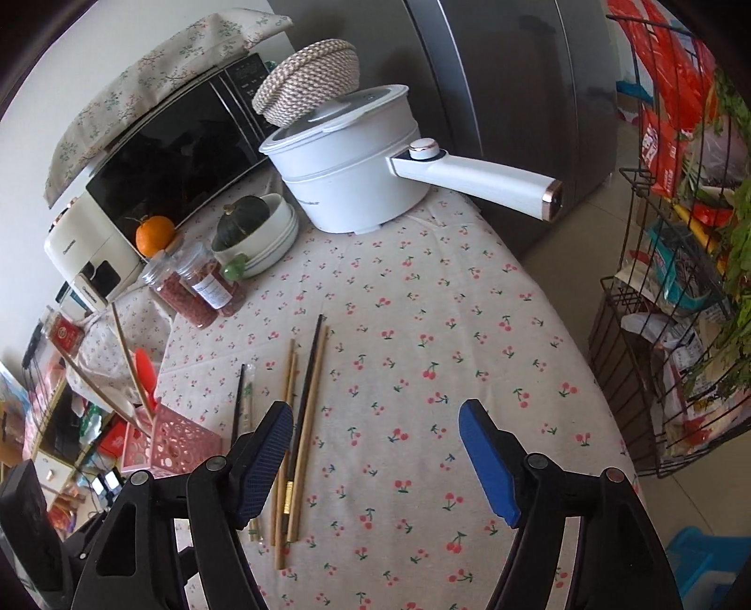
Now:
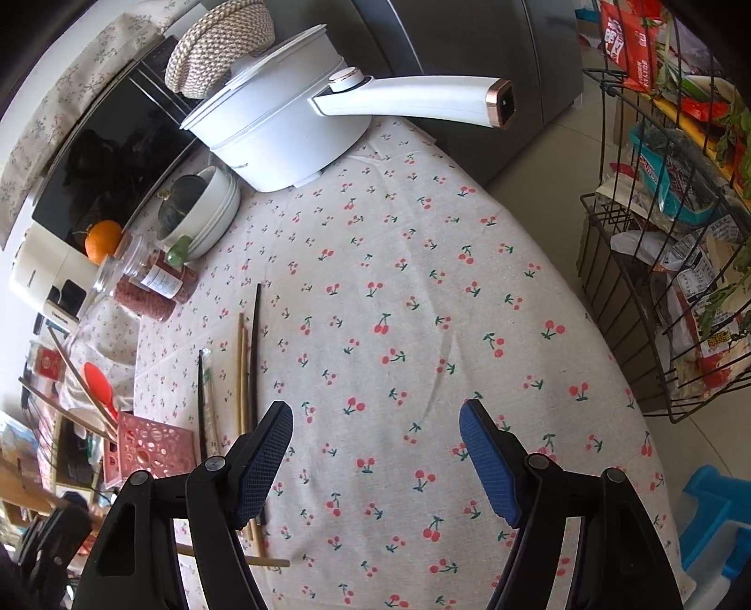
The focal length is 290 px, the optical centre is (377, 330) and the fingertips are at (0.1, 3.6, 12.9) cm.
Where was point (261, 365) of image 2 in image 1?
[312, 390]
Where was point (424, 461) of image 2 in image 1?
[455, 486]
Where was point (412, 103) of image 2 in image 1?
[478, 186]
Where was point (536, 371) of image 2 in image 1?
[552, 420]
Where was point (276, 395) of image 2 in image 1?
[323, 417]
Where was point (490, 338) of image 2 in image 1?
[518, 392]
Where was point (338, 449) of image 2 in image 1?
[378, 470]
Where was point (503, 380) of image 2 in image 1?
[525, 425]
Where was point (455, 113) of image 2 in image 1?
[514, 203]
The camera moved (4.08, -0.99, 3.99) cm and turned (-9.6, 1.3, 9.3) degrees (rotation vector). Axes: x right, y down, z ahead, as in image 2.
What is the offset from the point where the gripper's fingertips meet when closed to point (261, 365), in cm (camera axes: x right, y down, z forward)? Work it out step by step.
In image 1: (312, 390)
Lens distortion: too large to triangulate
Depth by eye ≈ 26.1 cm
Right of the camera ≈ -11.1 cm
Down from the camera ≈ 3.4 cm
From the fingertips = (right, down, depth) - fingertips = (-11.1, 3.4, 26.1) - (0.1, 3.6, 12.9) = (-11.2, -0.2, 13.2) cm
Would closing now pinch that exact spot? no
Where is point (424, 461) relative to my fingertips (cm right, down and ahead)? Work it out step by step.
In image 1: (455, 486)
Lens distortion: too large to triangulate
Depth by eye ≈ 17.2 cm
Right of the camera ≈ 3.0 cm
Down from the camera ≈ 8.5 cm
From the fingertips = (right, down, depth) - fingertips = (3.0, 8.5, 17.2) - (0.1, 3.6, 12.9) = (2.9, 4.9, 4.3) cm
Would closing now pinch that exact spot? no
